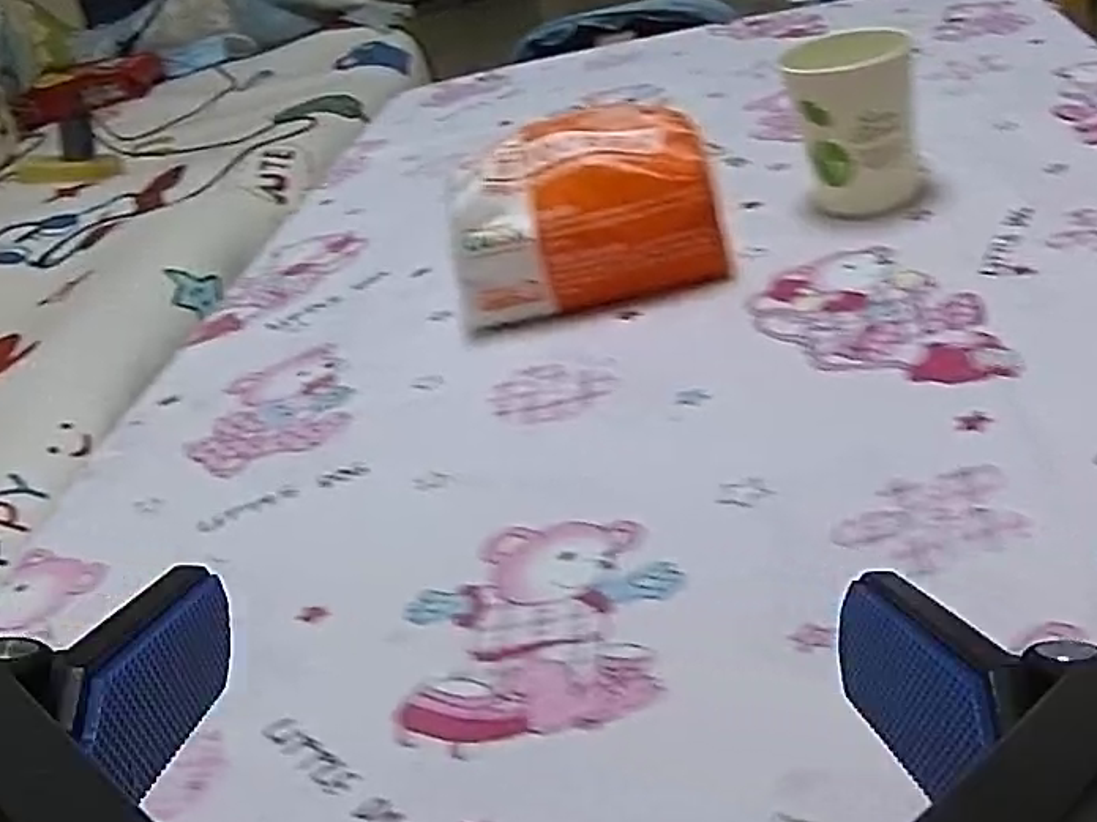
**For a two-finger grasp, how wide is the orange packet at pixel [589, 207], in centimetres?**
Close to 9.4 cm.

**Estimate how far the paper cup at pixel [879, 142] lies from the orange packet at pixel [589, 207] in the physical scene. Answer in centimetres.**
They're about 11.2 cm apart.

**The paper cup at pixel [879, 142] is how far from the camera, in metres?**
I'd estimate 0.420 m.

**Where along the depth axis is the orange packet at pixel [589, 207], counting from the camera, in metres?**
The depth is 0.408 m.

